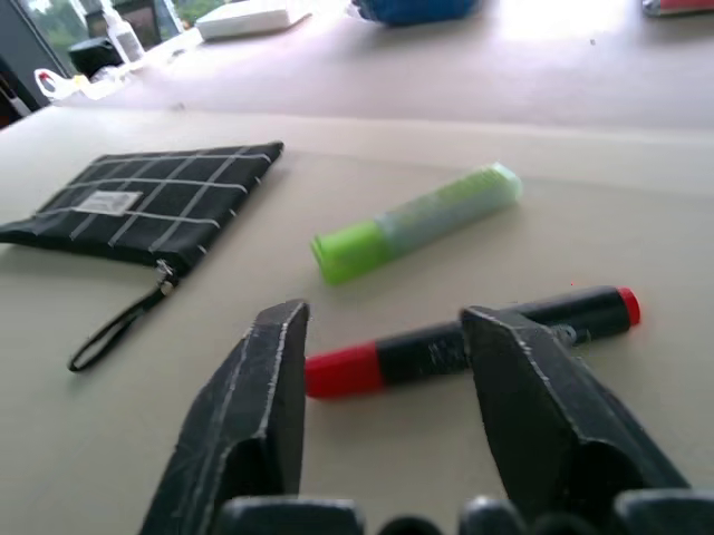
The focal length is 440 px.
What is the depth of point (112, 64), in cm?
73.0
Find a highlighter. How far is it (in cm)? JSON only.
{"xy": [418, 222], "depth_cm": 21.0}
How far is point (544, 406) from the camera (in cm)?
6.4
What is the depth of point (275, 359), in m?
0.07
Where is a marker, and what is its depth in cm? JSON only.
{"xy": [430, 352], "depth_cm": 16.2}
